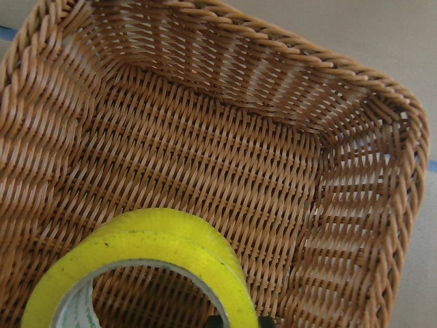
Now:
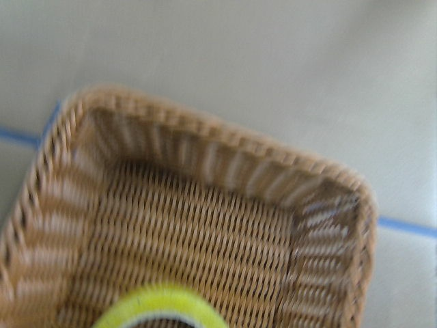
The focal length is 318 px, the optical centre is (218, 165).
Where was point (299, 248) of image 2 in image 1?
[328, 180]
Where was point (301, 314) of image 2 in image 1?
[328, 250]
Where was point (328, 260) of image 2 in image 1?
[364, 191]
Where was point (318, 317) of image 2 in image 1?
[350, 253]
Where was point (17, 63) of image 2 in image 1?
out of view
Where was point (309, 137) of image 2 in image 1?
hidden
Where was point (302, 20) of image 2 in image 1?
out of view
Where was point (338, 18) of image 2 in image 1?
out of view
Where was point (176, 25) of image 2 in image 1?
out of view
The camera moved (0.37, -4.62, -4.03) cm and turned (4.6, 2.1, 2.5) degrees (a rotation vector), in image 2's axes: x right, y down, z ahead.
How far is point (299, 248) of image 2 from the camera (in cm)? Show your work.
Same point in image 1: (328, 180)
Lens distortion: small
Corrected for the turn = (328, 180) rotated by (-4.6, -2.1, -2.5) degrees = (317, 201)
Parallax in y = 201 - 248 = -47 px
Pixels from centre = 201 - 165 = 36 px
Depth = (focal length · move down - pixels from centre · move ahead) / parallax = (318 · (-4.62) - 36 · (-4.03)) / (-47) = (-1469.16 - (-145.08)) / (-47) = -1324.08 / (-47) = 28.2 cm
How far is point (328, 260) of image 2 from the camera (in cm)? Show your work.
Same point in image 1: (364, 191)
Lens distortion: small
Corrected for the turn = (364, 191) rotated by (-4.6, -2.1, -2.5) degrees = (353, 210)
Parallax in y = 210 - 260 = -50 px
Pixels from centre = 210 - 165 = 45 px
Depth = (focal length · move down - pixels from centre · move ahead) / parallax = (318 · (-4.62) - 45 · (-4.03)) / (-50) = (-1469.16 - (-181.35)) / (-50) = -1287.81 / (-50) = 25.8 cm
